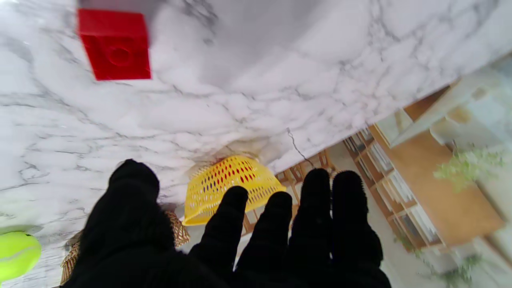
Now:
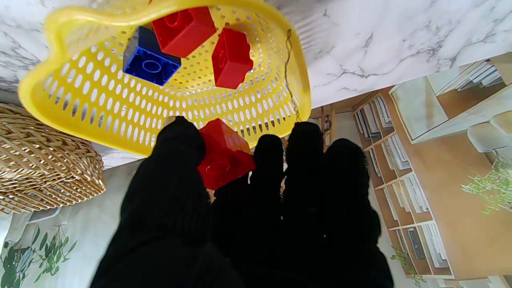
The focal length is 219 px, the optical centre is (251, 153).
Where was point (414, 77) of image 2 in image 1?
[349, 135]
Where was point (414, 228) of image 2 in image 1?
[406, 215]
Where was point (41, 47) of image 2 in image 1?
[168, 190]
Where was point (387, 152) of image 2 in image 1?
[373, 158]
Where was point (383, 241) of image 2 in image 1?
[385, 229]
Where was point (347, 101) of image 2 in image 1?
hidden
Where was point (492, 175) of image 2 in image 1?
[454, 160]
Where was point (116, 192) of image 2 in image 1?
hidden
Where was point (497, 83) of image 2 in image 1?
[442, 87]
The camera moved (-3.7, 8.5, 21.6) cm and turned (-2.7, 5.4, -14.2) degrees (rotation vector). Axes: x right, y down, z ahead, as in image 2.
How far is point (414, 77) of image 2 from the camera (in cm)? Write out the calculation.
In image 1: (349, 135)
Lens distortion: small
Corrected for the turn = (349, 135) rotated by (2.7, -5.4, 14.2) degrees = (328, 147)
Disparity in x = 328 - 414 = -86 px
Pixels from centre = 328 - 251 = 77 px
Depth = (focal length × move right - pixels from centre × move ahead) / disparity = (219 × (-3.7) - 77 × 21.6) / (-86) = (-810.3 - 1663.2) / (-86) = -2473.5 / (-86) = 28.8 cm
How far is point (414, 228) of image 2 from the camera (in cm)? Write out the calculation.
In image 1: (406, 215)
Lens distortion: small
Corrected for the turn = (406, 215) rotated by (2.7, -5.4, 14.2) degrees = (358, 232)
Disparity in x = 358 - 414 = -56 px
Pixels from centre = 358 - 251 = 107 px
Depth = (focal length × move right - pixels from centre × move ahead) / disparity = (219 × (-3.7) - 107 × 21.6) / (-56) = (-810.3 - 2311.2) / (-56) = -3121.5 / (-56) = 55.7 cm
